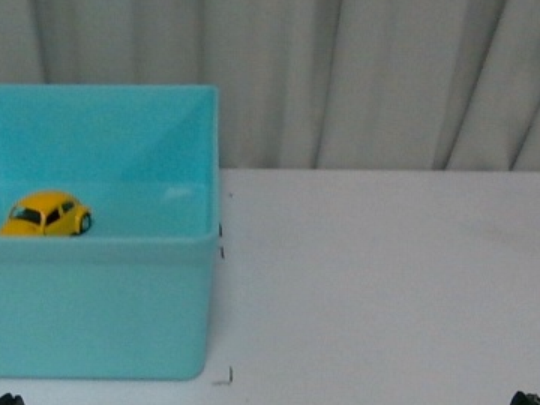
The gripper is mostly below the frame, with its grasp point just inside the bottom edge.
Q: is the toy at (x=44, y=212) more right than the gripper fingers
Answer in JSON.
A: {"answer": false}
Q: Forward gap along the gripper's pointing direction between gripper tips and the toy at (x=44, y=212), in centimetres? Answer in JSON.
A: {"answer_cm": 39.0}
